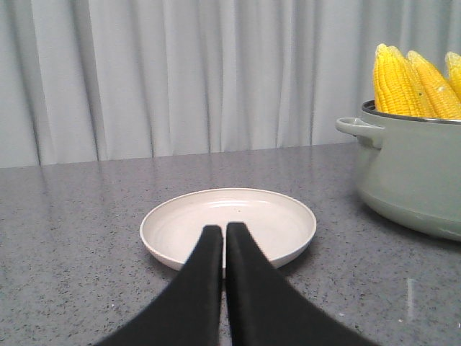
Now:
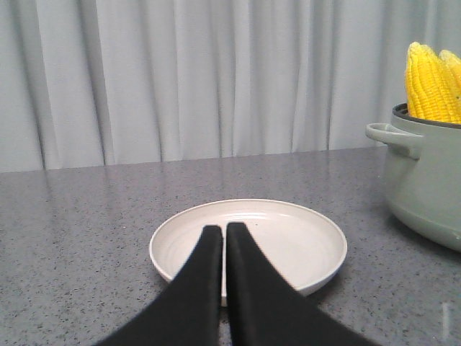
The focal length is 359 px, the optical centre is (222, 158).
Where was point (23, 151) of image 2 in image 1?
[19, 148]
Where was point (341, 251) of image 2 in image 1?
[311, 230]
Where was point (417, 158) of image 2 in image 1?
[380, 148]
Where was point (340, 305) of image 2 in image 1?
[308, 275]
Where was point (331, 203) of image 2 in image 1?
[309, 192]
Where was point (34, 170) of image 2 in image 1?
[31, 165]
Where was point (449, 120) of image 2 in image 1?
[410, 113]
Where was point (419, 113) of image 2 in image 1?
[384, 108]
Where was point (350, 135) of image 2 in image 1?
[332, 131]
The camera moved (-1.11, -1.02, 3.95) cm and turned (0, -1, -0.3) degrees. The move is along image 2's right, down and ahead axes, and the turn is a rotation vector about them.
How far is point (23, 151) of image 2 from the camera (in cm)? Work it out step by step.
In image 1: (19, 148)
Lens distortion: small
With the camera's turn undone = (19, 148) rotated by (0, 1, 0.3) degrees = (27, 147)
Shift in x = 27 - 23 = 4 px, too small to triangulate
Depth: about 74.6 cm
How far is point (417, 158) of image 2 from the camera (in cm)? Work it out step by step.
In image 1: (380, 148)
Lens distortion: small
With the camera's turn undone = (380, 148) rotated by (0, 1, 0.3) degrees = (388, 149)
Shift in x = 388 - 417 = -29 px
Pixels from centre = 388 - 222 = 166 px
Depth = (focal length * move right - pixels from centre * move ahead) / shift = (359 * (-1.11) - 166 * 3.95) / (-29) = (-398.49 - 655.7) / (-29) = -1054.19 / (-29) = 36.4 cm
